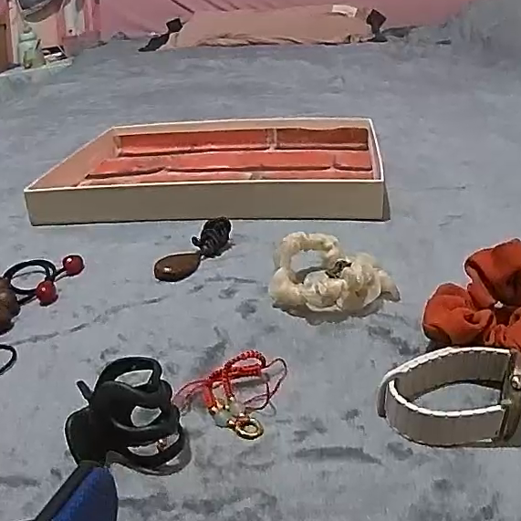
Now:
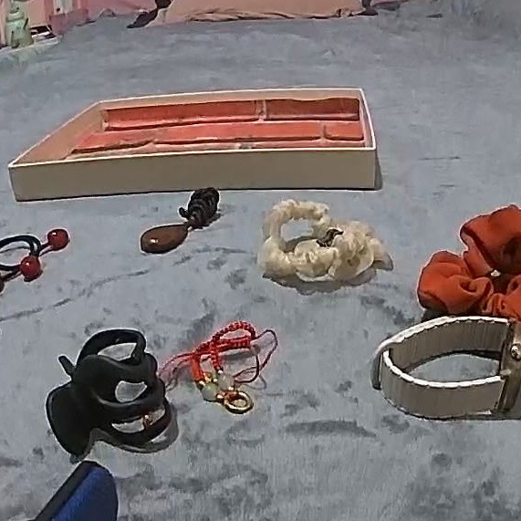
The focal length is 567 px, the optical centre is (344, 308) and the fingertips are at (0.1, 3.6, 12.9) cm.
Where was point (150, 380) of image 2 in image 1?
[165, 405]
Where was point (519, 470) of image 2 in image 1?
[518, 495]
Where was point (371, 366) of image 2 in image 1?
[377, 395]
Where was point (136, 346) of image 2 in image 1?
[152, 373]
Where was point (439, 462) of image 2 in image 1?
[441, 487]
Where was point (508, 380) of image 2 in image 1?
[509, 410]
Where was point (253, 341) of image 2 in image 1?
[263, 369]
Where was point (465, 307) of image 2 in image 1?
[469, 339]
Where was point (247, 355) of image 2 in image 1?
[258, 383]
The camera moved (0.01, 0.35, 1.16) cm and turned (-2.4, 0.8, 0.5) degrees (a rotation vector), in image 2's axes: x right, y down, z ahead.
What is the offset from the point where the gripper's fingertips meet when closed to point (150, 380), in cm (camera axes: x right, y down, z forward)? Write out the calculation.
Match in image 1: (165, 405)
Lens distortion: small
With the camera's turn undone = (165, 405) rotated by (2.4, -0.8, -0.5) degrees = (158, 383)
Disparity in x = 158 - 150 = 8 px, too small to triangulate
Depth by eye ~ 22.5 cm
Right of the camera ~ -8.1 cm
Down from the camera ~ 3.0 cm
From the fingertips = (right, down, depth) - fingertips = (-8.1, 3.0, 22.5) - (0.1, 3.6, 12.9) = (-8.2, -0.6, 9.6) cm
Between the fingers? no
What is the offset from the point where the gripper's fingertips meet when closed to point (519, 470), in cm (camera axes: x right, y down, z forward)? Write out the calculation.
Match in image 1: (518, 495)
Lens distortion: too large to triangulate
Depth by eye ~ 23.2 cm
Right of the camera ~ 7.7 cm
Down from the camera ~ 7.1 cm
From the fingertips = (right, down, depth) - fingertips = (7.7, 7.1, 23.2) - (0.1, 3.6, 12.9) = (7.6, 3.5, 10.3) cm
Between the fingers? no
